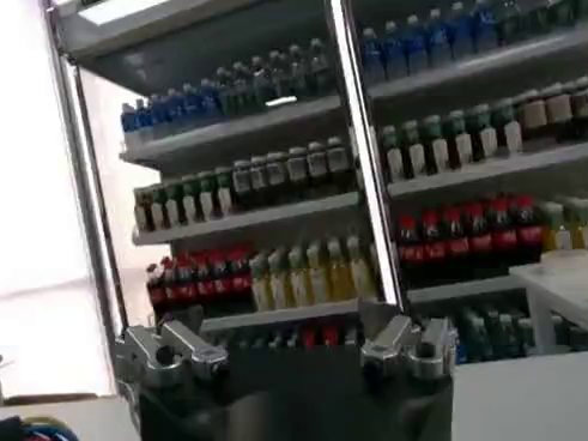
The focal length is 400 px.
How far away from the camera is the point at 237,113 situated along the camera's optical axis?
1510 millimetres

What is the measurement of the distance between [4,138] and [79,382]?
1593mm

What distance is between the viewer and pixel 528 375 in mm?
532

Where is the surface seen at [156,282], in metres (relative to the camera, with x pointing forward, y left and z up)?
(1.521, 0.541, -0.241)

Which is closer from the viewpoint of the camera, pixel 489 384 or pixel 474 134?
pixel 489 384

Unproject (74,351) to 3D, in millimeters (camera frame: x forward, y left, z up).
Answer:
(2343, 1351, -805)

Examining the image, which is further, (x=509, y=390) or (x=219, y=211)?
(x=219, y=211)

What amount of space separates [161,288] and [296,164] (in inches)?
27.55

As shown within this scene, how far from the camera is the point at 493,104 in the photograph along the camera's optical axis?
1.31 meters

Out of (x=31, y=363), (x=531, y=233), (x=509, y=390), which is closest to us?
(x=509, y=390)

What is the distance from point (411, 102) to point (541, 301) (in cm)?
78.2

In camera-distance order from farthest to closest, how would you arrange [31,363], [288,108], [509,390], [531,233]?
[31,363], [288,108], [531,233], [509,390]

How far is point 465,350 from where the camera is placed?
1279 millimetres

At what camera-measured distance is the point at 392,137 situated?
4.403ft

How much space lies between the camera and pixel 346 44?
1238 millimetres

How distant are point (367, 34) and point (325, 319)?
3.330ft

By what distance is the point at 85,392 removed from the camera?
232.2cm

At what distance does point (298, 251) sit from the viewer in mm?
1432

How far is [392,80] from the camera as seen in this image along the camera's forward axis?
1353 millimetres

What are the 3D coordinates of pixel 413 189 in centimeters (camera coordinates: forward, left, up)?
(132.0, -38.8, 9.9)

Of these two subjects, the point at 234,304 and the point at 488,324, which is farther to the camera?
the point at 234,304

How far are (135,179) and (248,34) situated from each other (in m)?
1.07

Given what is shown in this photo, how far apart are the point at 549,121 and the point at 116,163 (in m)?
2.01
